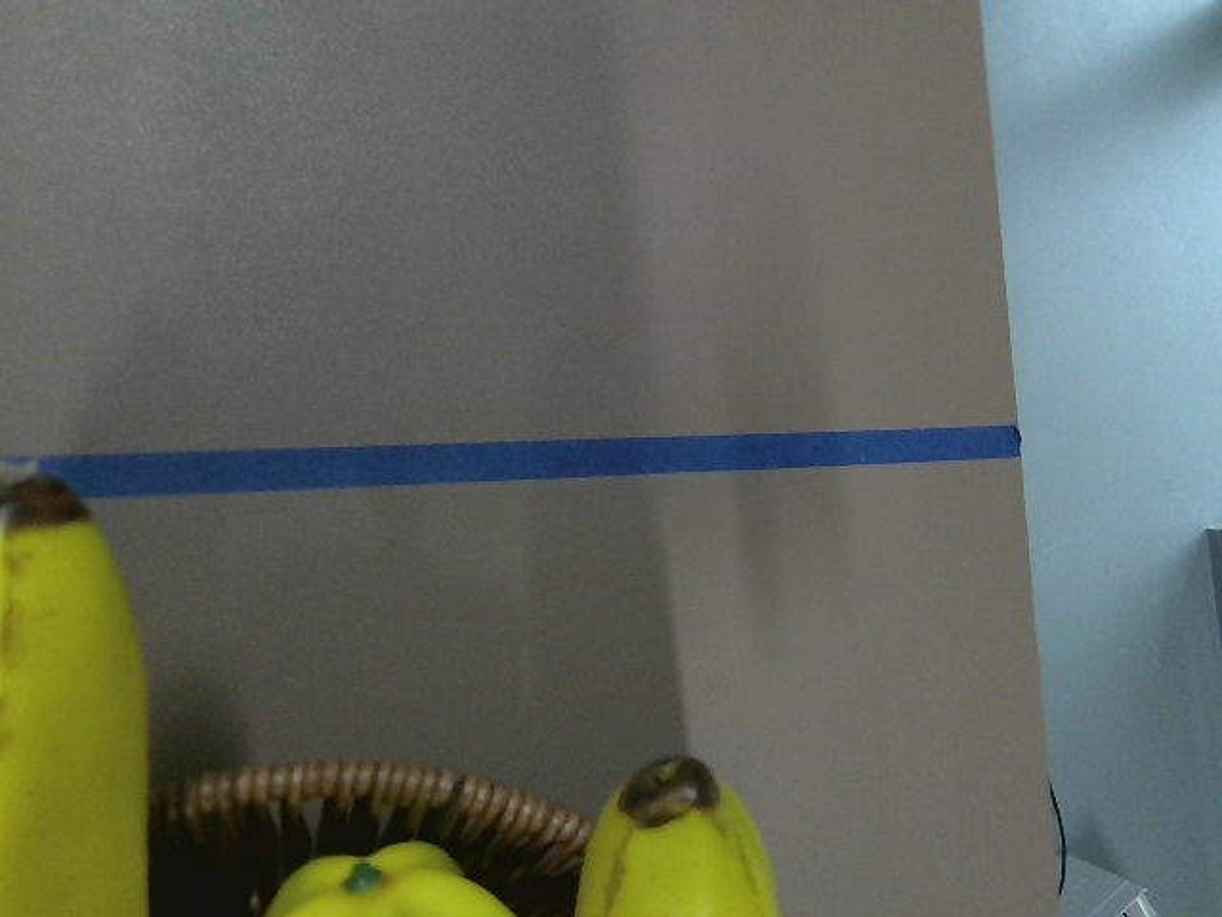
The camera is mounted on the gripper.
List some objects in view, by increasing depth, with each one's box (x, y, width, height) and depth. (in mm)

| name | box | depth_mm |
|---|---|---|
| yellow banana | [0, 476, 149, 441] | 126 |
| yellow banana | [575, 757, 204, 160] | 132 |
| brown wicker basket | [151, 760, 439, 157] | 173 |
| blue tape strip | [34, 426, 986, 73] | 208 |

